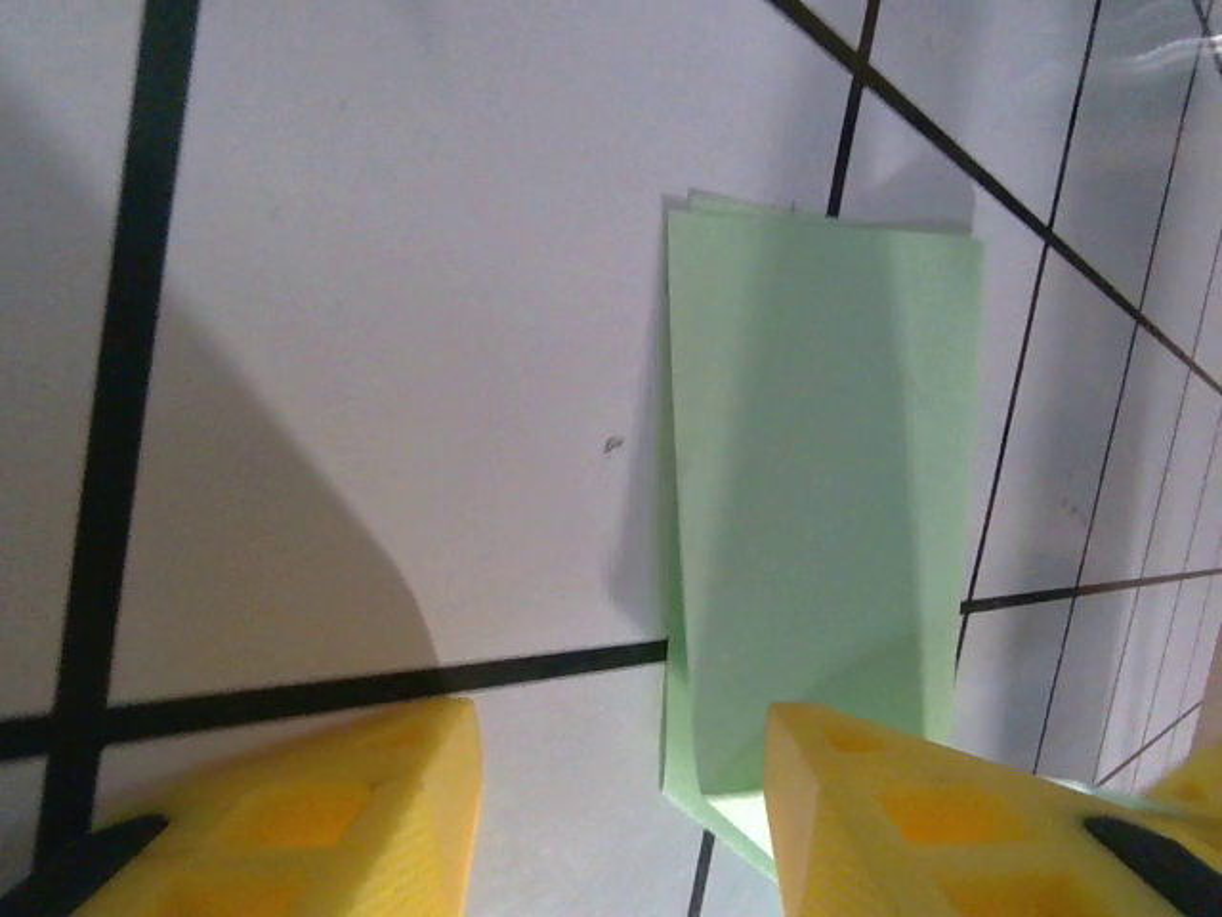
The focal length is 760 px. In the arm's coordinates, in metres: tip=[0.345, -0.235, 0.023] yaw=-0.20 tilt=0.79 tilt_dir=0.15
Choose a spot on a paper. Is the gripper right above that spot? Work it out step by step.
Paper: at (825, 335)
Spot straight below the gripper: (547, 695)
Offset right in the picture ≈ 0.063 m
Offset up in the picture ≈ 0.046 m
Picture right, in the arm's axes = (cos(yaw), sin(yaw)) = (cos(-0.20), sin(-0.20)) = (0.980, -0.199)
Picture up, in the arm's axes = (-sin(yaw), cos(yaw)) = (0.199, 0.980)
Move = offset right · picture right + offset up · picture up = 0.063 · (0.980, -0.199) + 0.046 · (0.199, 0.980) = (0.071, 0.033) m
Target = tip + move = (0.345, -0.235) + (0.071, 0.033) = (0.416, -0.202) m
Distance to move = √(0.071² + 0.033²) = 0.078 m
Lined up (within 0.02 m)? 0.078 ≥ 0.02, so no
